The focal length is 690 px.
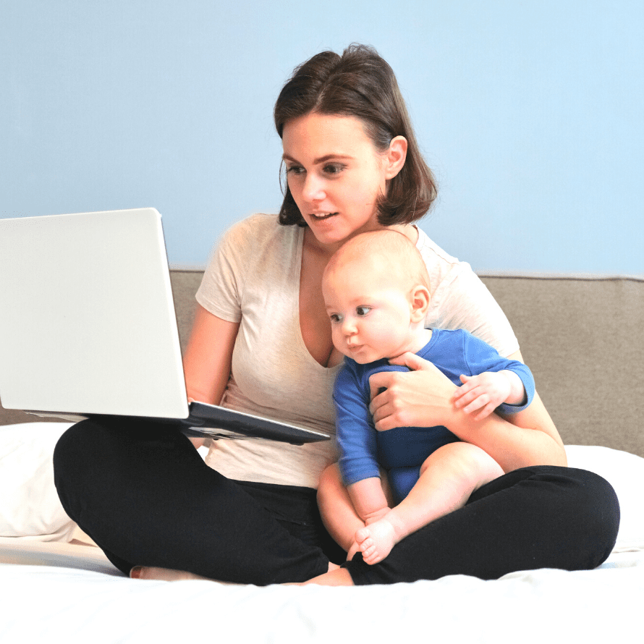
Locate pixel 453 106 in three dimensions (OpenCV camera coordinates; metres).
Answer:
(0.38, -0.61, 1.98)

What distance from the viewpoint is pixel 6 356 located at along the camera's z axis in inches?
34.5

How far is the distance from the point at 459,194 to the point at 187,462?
1294 millimetres

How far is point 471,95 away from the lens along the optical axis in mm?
1976

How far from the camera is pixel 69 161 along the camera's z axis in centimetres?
202

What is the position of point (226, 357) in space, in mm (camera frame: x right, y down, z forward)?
(-176, 65, 1285)

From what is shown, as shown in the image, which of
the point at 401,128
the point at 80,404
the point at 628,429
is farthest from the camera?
the point at 628,429

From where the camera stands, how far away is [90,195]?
203 cm

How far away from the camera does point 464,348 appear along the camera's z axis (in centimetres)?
113

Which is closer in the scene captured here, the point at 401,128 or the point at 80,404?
the point at 80,404

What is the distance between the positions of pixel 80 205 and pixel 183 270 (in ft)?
1.52

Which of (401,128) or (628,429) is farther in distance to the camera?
(628,429)

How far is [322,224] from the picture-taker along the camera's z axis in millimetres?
1166

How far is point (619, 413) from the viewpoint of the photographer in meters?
1.75

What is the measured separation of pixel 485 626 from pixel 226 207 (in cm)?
158

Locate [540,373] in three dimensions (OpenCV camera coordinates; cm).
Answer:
(56, 13, 177)

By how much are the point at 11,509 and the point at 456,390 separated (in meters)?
0.83

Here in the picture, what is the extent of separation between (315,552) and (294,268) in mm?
498

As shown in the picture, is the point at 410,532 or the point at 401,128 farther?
the point at 401,128

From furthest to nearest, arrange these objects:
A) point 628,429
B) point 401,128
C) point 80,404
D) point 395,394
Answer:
point 628,429 > point 401,128 > point 395,394 > point 80,404

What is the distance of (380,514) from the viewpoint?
1038 mm

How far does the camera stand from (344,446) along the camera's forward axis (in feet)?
3.65

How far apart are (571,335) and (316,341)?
83 centimetres
